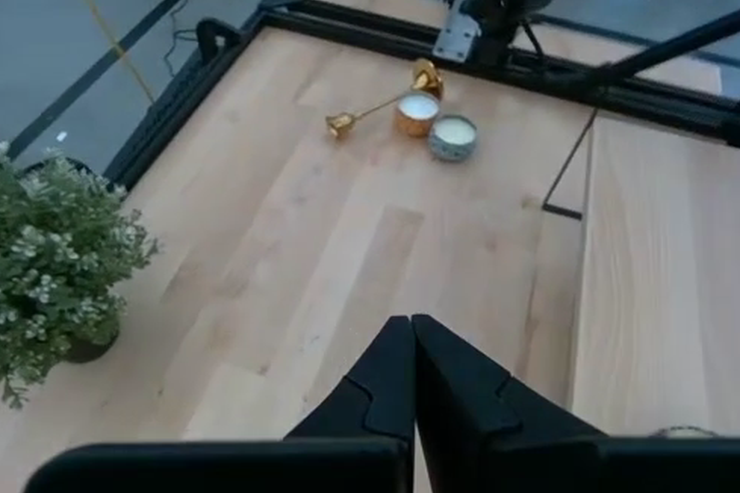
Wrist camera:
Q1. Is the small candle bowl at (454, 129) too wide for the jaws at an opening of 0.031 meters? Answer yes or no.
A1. Yes

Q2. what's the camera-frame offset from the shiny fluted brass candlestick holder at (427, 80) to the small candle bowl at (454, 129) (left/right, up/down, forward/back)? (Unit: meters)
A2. 0.032 right, then 0.074 down, then 0.029 back

